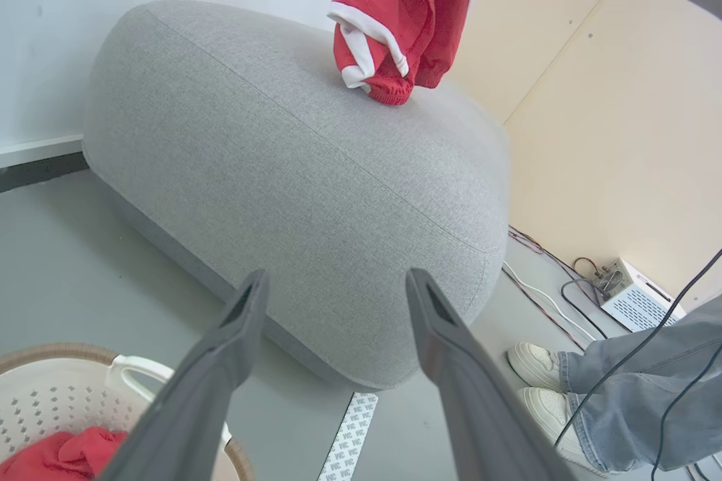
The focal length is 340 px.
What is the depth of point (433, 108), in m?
0.53
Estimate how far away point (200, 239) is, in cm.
42.2
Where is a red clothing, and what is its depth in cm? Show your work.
Position in the image: (397, 36)
Edges: (334, 52), (455, 52)
Span in the image = 455 - 334 = 121 px
Real span ≈ 14.2 cm
Depth = focal length * real span / span in the image = 340 * 14.2 / 121 = 39.9 cm
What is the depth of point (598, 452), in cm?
60.8
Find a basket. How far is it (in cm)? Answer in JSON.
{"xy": [60, 387], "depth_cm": 27.4}
